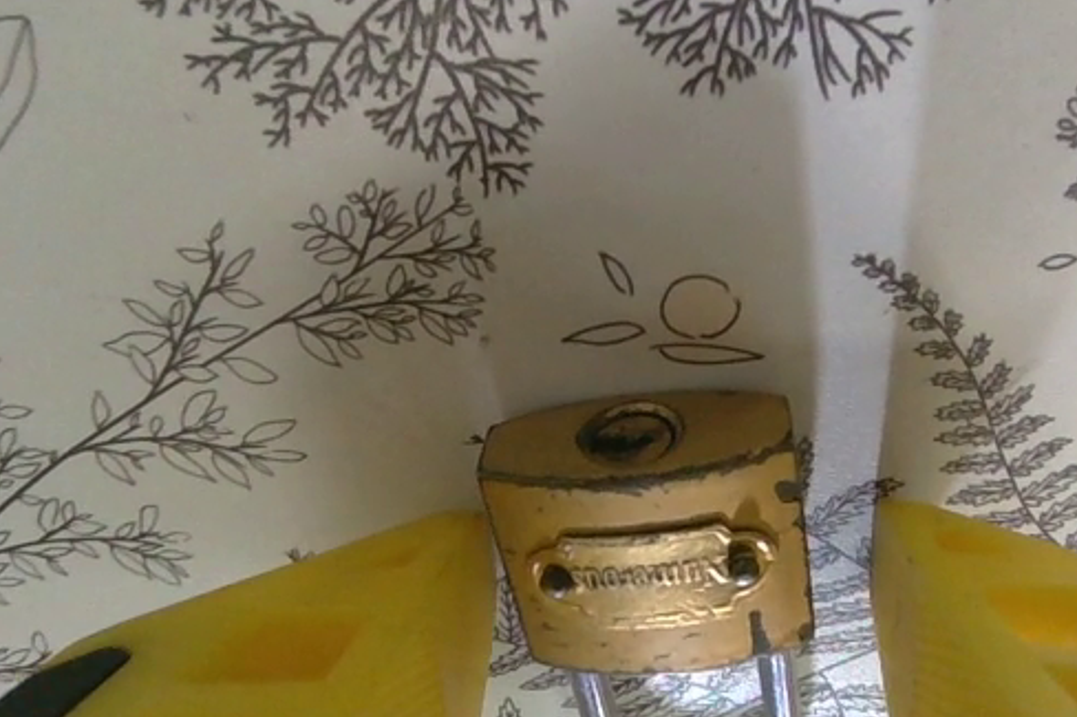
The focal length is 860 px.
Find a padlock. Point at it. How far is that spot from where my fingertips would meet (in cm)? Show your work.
Where the fingertips would meet: at (675, 547), depth ~ 9.4 cm
Padlock: at (643, 512), depth ~ 7.7 cm
Ahead = object depth - fingertip depth = 7.7 - 9.4 = -1.7 cm
Right of the fingertips ~ -0.3 cm
Down from the fingertips ~ -0.9 cm
Total distance = sqrt(ahead**2 + right**2 + down**2) = sqrt((-1.7)**2 + (-0.3)**2 + (-0.9)**2) = 1.9 cm
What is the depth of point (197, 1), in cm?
7.1
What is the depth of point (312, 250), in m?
0.081
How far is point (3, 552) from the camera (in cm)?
9.8
